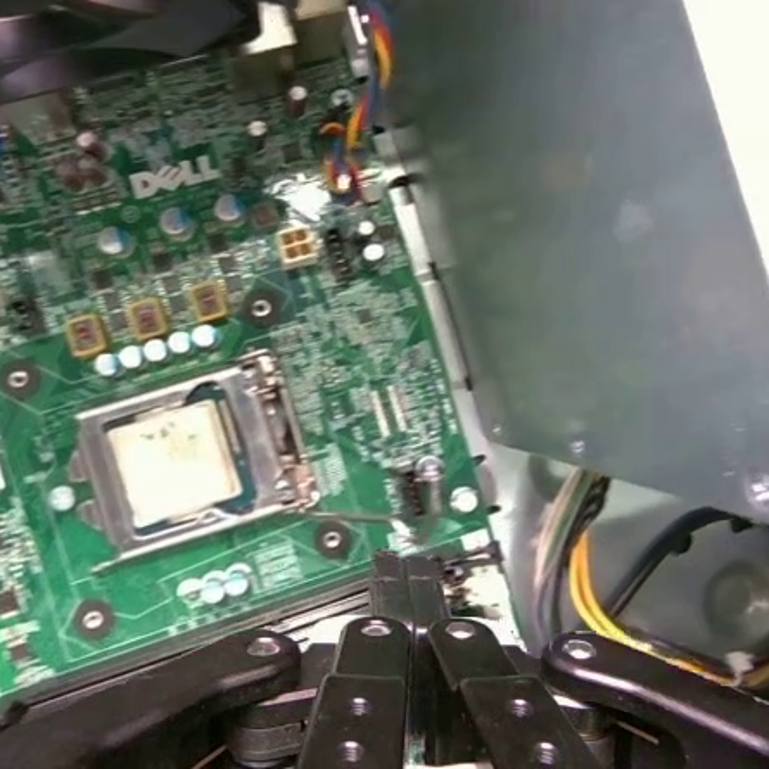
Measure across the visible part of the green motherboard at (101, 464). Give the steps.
Physical span ≈ 15.6 cm
Endpoints: (0, 156), (161, 645)
Span in pixels = √((161 − 0)² + (645 − 156)²) = 515 px
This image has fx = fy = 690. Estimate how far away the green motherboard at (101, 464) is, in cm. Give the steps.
Depth = focal length × physical span ÷ span in pixels = 690 × 15.6 ÷ 515 = 20.9 cm
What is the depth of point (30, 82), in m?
0.16
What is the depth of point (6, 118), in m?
0.20
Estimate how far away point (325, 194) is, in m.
0.22
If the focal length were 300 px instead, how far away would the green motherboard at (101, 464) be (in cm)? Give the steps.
Depth = focal length × physical span ÷ span in pixels = 300 × 15.6 ÷ 515 = 9.1 cm
